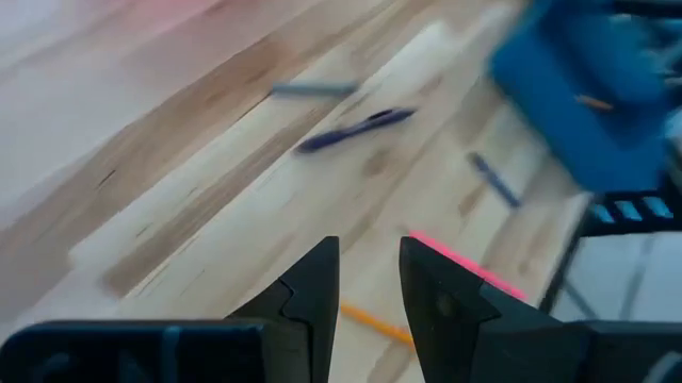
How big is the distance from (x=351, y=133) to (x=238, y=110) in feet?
0.341

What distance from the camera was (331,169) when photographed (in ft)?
1.026

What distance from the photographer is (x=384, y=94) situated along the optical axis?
1.167 ft

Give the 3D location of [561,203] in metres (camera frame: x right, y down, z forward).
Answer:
(0.287, 0.012, 0.452)

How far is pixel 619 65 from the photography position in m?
0.500

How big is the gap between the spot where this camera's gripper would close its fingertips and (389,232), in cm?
22.1

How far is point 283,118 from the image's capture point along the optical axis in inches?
11.87

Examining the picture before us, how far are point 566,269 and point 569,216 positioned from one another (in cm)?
7.3

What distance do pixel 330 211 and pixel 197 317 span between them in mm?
132

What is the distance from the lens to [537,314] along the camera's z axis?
6.2cm

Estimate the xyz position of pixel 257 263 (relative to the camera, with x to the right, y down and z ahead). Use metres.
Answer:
(-0.067, 0.053, 0.269)

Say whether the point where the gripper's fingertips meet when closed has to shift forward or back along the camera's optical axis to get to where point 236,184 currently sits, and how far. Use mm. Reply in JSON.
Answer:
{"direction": "forward", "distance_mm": 163}

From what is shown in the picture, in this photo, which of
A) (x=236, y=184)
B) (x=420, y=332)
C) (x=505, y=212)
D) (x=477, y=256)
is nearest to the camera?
(x=420, y=332)

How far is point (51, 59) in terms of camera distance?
0.768 feet

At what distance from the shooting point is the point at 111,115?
243 millimetres

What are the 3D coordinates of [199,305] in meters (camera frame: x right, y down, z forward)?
(-0.103, 0.080, 0.245)

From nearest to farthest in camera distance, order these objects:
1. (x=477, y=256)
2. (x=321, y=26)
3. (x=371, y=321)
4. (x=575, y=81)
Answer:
1. (x=371, y=321)
2. (x=321, y=26)
3. (x=477, y=256)
4. (x=575, y=81)

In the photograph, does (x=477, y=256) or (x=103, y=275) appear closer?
(x=103, y=275)

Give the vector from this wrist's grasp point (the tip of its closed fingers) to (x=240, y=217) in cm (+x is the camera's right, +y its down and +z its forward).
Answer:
(-9.1, -0.1, 16.0)

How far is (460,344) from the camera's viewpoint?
0.066 m

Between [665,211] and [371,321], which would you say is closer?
[371,321]

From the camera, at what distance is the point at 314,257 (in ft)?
0.290

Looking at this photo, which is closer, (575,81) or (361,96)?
(361,96)

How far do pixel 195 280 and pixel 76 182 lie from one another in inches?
4.01

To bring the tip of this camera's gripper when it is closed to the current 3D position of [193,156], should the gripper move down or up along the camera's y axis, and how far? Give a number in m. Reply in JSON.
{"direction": "up", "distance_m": 0.048}

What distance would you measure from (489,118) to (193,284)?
0.371 metres

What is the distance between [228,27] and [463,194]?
283 millimetres
